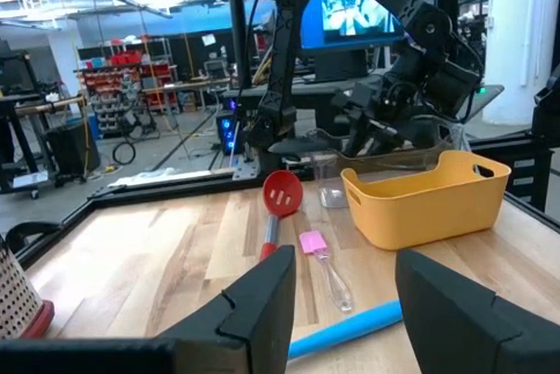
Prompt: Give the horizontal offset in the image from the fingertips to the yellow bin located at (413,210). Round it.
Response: right 4 in

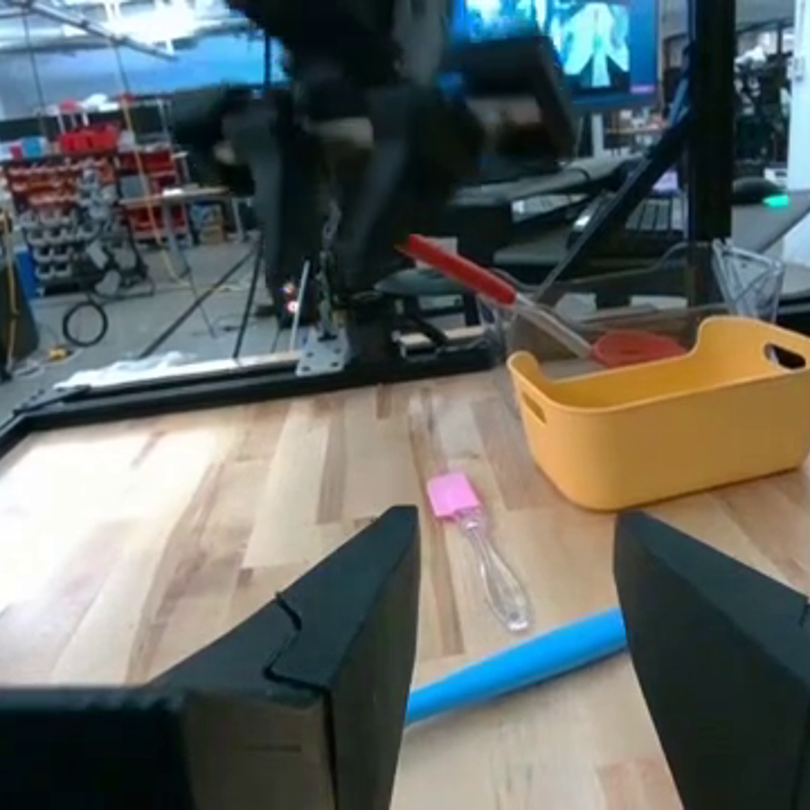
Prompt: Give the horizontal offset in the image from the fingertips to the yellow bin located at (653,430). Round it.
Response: right 5 in

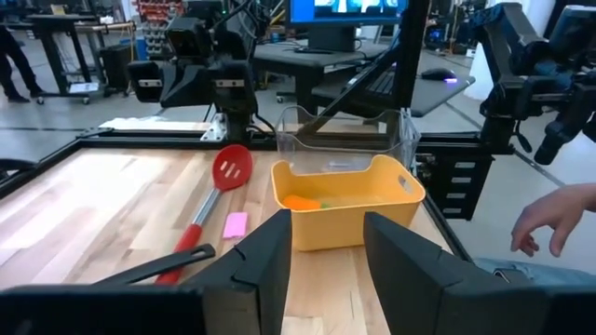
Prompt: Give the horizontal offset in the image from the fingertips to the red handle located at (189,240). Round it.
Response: left 7 in

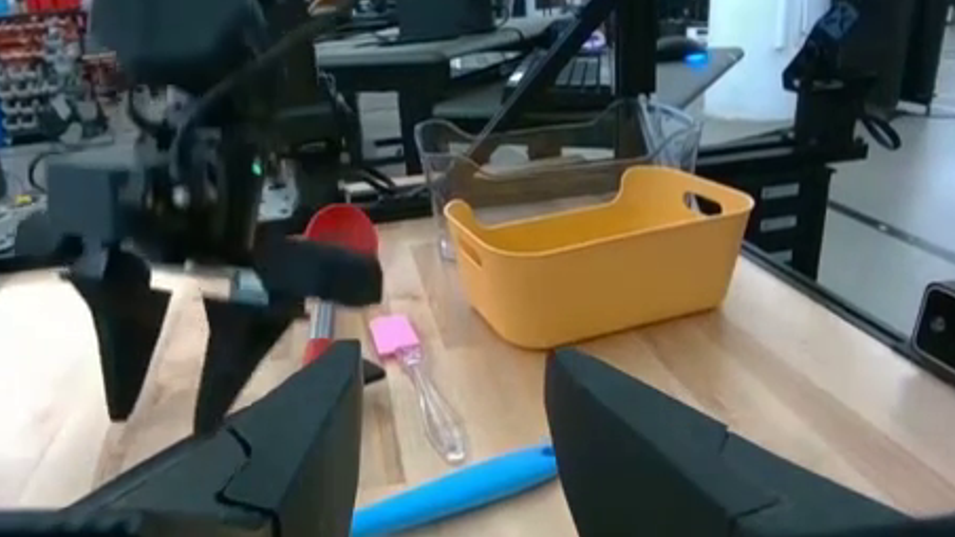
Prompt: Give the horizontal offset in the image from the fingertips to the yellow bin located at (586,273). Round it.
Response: right 5 in

